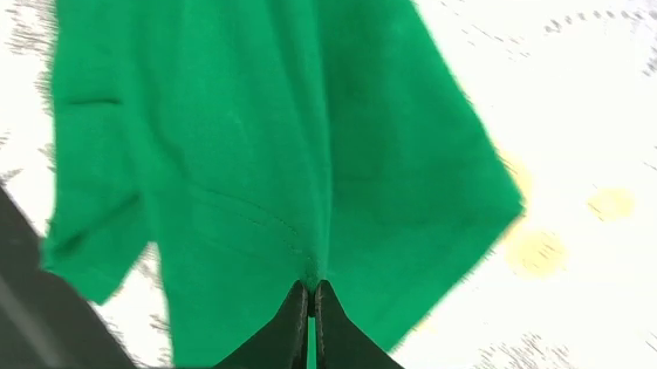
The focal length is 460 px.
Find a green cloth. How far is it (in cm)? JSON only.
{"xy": [265, 120], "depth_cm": 20.3}
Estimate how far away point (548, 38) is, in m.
0.192
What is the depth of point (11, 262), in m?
0.287
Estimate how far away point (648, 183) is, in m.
0.202
